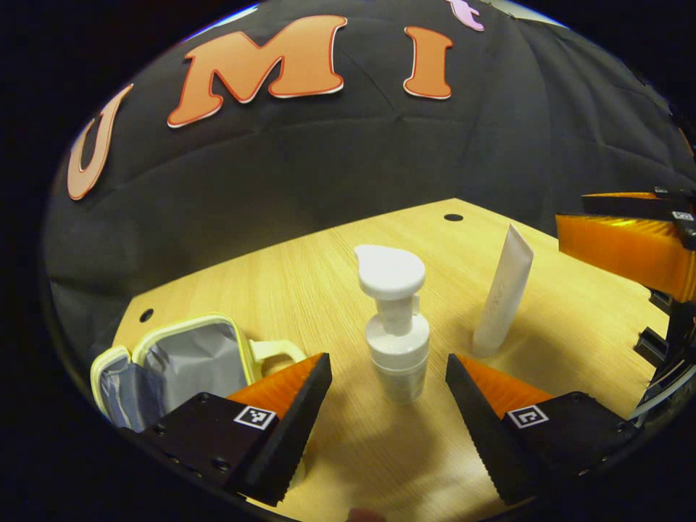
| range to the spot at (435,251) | 41.2 centimetres. |
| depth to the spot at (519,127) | 38.9 centimetres. |
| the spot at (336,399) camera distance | 20.3 centimetres. |
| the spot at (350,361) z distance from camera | 24.6 centimetres. |
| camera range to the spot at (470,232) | 45.6 centimetres. |
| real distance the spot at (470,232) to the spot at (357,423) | 46.7 centimetres. |
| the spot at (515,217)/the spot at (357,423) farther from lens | The spot at (515,217). |
